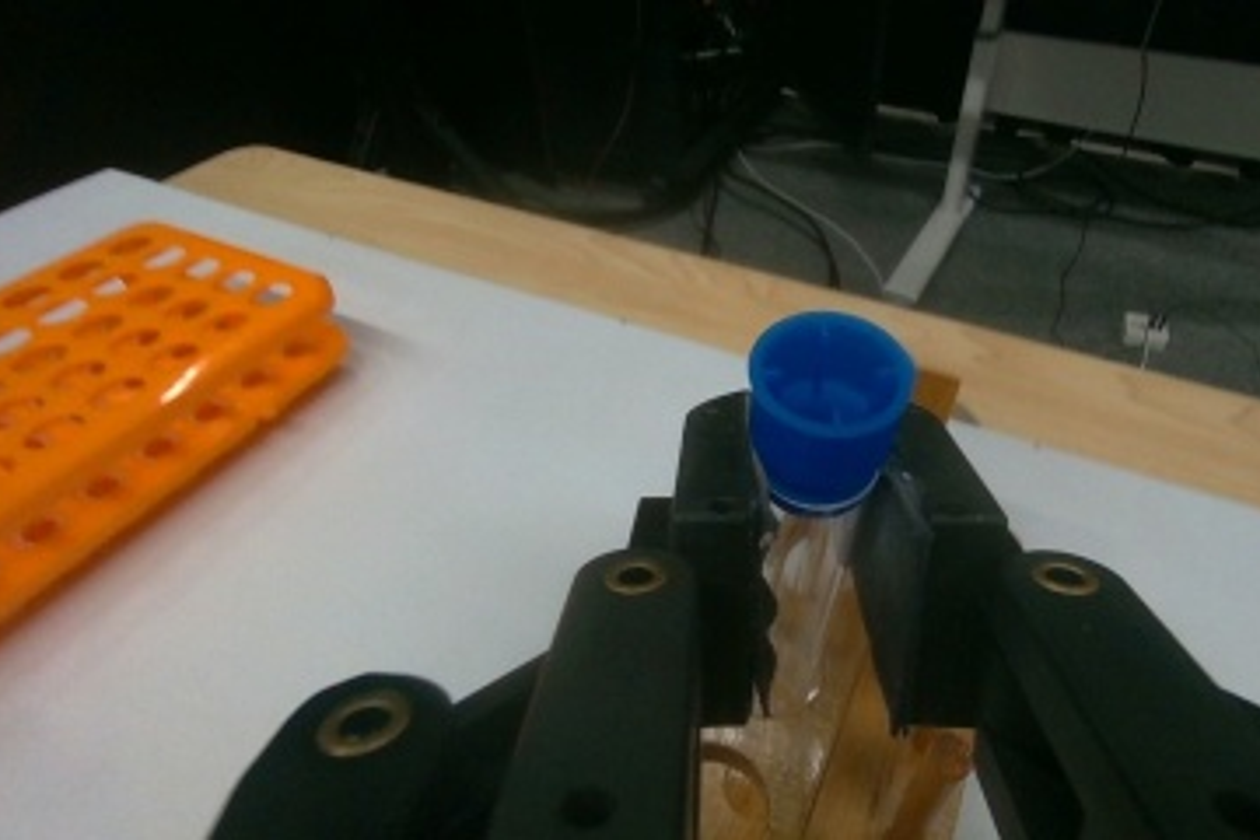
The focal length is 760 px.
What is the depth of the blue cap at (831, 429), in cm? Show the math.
Physical size ≈ 2.1 cm
Edges: (831, 313), (831, 512)
Size in the image = 512 - 313 = 199 px
Depth = focal length × physical size / size in the image = 760 × 2.1 / 199 = 8.0 cm
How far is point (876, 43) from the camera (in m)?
1.437
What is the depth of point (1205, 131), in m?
1.373
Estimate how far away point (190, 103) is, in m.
1.194
